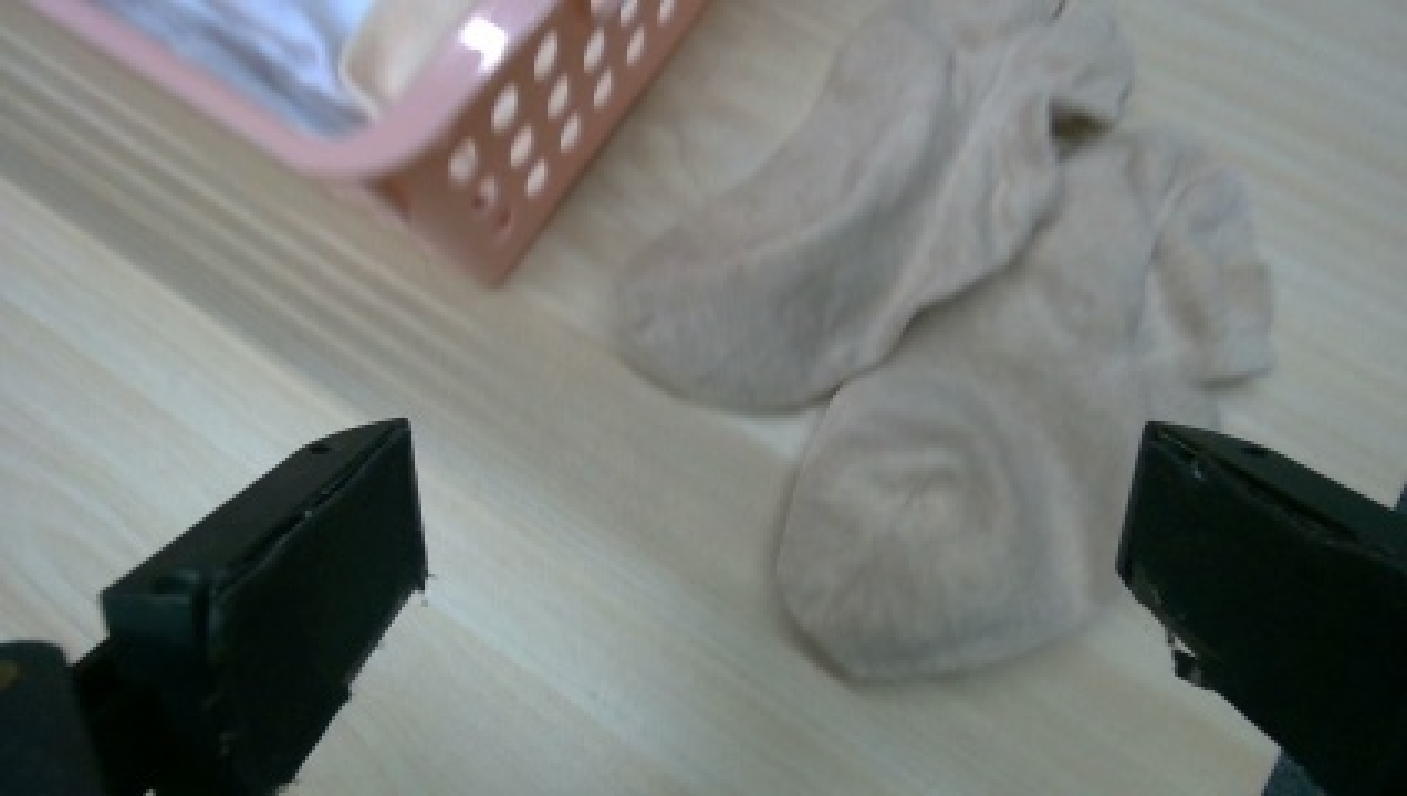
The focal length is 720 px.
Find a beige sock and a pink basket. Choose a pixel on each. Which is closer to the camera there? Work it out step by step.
Beige sock: at (950, 538), depth: about 18.2 cm
Pink basket: at (462, 167), depth: about 15.2 cm
Compare the depths: 15.2 < 18.2
Answer: pink basket
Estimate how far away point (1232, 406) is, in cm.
18.7
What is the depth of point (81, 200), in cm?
21.2
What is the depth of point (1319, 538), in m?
0.063
